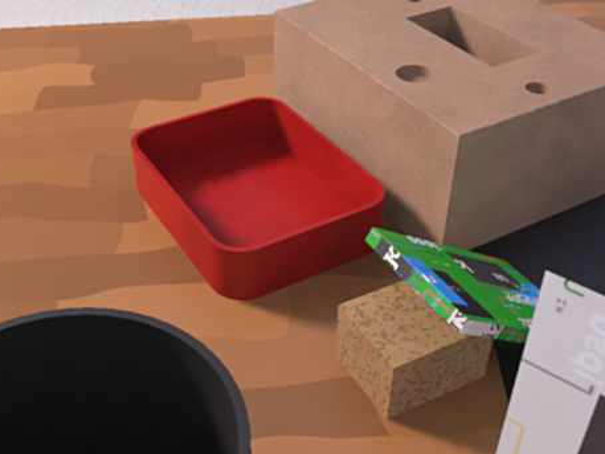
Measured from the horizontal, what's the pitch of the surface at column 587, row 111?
90°
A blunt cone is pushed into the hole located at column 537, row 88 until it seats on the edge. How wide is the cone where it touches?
13 mm
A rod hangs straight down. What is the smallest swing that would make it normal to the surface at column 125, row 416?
88°
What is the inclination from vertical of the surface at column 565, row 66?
90°
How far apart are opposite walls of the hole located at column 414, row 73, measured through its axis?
21 mm
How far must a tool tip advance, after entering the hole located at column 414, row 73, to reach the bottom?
6 mm
